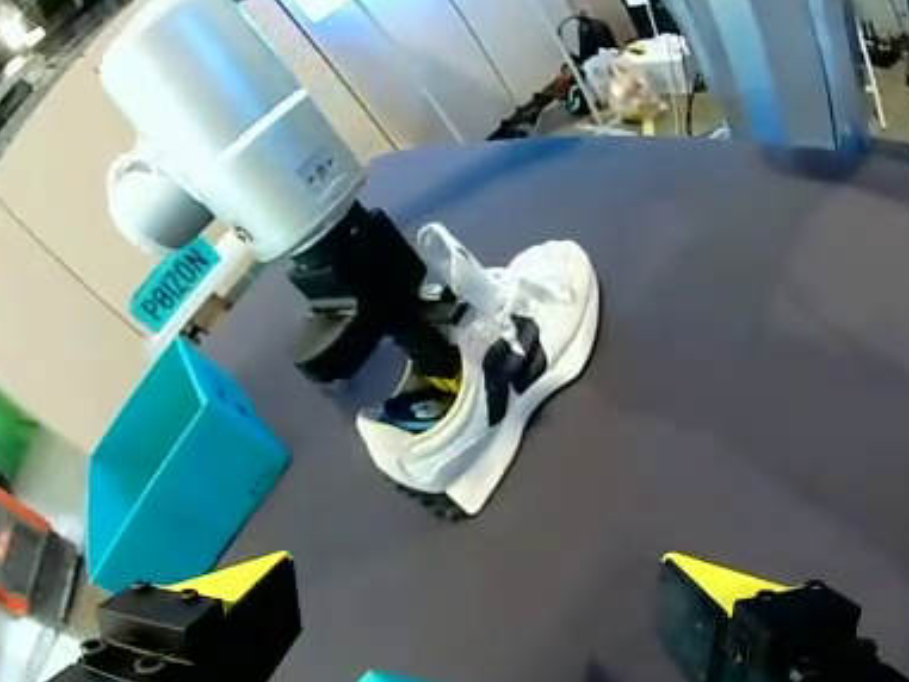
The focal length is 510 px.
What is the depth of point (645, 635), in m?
0.290
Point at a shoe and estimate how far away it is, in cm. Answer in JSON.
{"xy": [444, 437], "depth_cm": 38.6}
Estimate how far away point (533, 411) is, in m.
0.457
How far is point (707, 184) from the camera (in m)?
0.517
